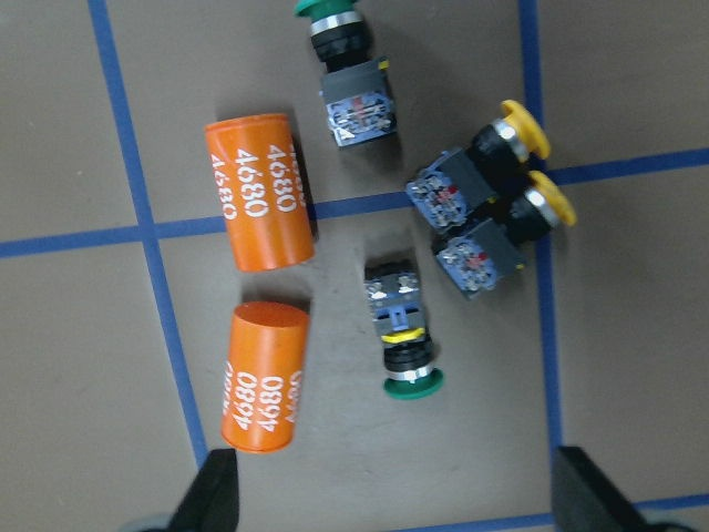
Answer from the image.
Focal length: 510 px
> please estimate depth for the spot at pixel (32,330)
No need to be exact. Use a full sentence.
The photo places the spot at pixel (32,330) at a depth of 33 cm.
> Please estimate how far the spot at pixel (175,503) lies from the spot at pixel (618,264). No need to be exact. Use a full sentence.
The estimated distance from the spot at pixel (618,264) to the spot at pixel (175,503) is 34 cm.
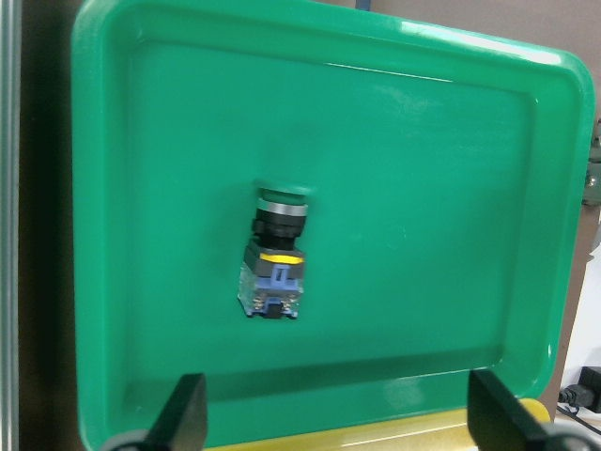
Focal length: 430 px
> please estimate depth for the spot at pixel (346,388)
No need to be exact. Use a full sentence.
The photo places the spot at pixel (346,388) at a depth of 30 cm.
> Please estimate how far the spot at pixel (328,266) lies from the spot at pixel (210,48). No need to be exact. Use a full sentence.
The estimated distance from the spot at pixel (210,48) to the spot at pixel (328,266) is 15 cm.
